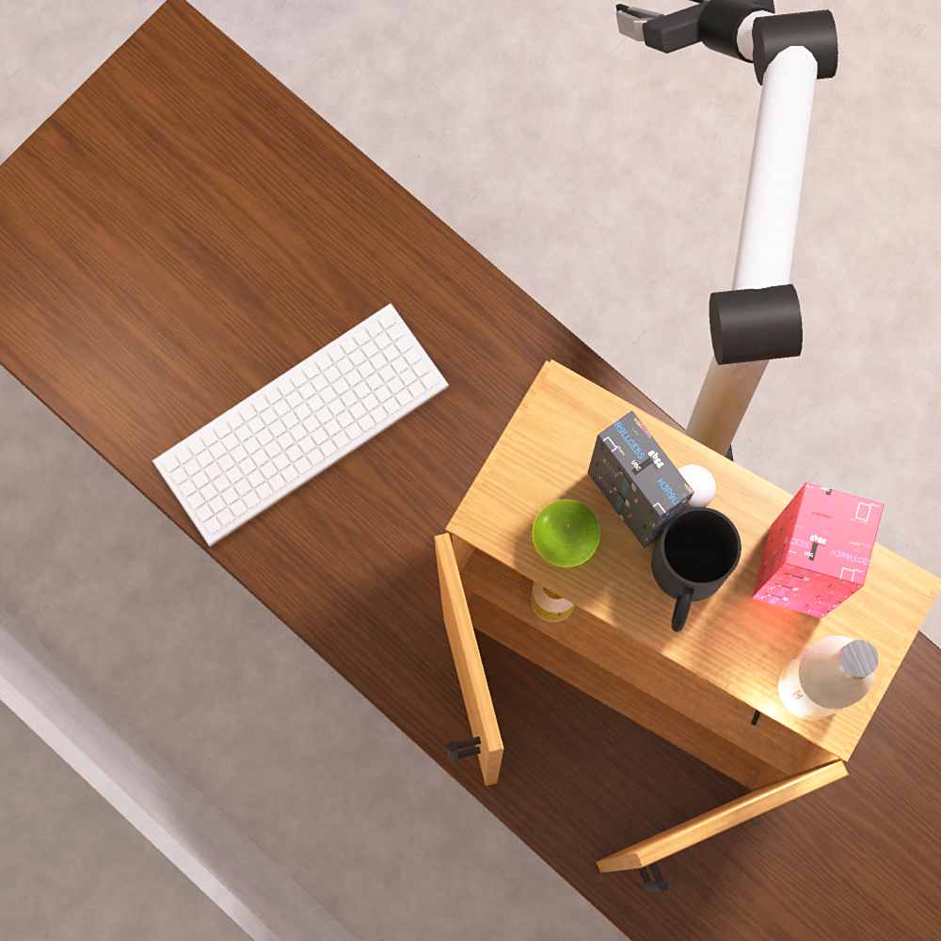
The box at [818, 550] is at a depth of 1.61m.
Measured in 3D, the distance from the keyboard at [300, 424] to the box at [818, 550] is 0.96m.
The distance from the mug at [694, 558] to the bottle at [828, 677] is 0.23m.
